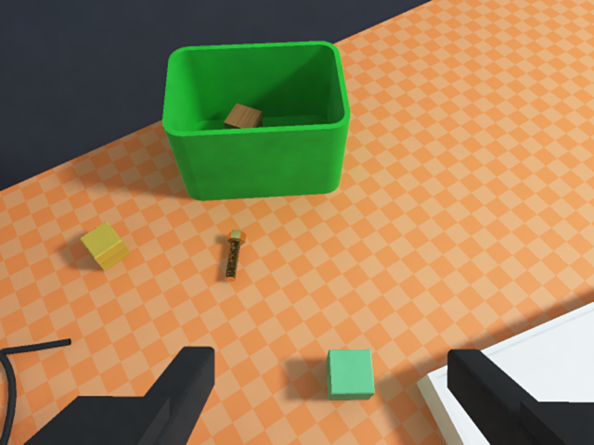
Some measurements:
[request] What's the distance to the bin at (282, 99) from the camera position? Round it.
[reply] 41cm
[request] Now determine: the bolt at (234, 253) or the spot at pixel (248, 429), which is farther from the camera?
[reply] The bolt at (234, 253)
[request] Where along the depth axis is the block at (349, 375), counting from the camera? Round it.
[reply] 28cm
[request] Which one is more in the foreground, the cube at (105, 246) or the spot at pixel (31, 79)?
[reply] The cube at (105, 246)
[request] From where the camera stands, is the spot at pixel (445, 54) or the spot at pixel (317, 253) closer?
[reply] The spot at pixel (317, 253)
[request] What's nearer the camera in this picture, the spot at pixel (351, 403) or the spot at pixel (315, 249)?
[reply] The spot at pixel (351, 403)
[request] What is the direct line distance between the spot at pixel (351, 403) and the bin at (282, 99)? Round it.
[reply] 26cm
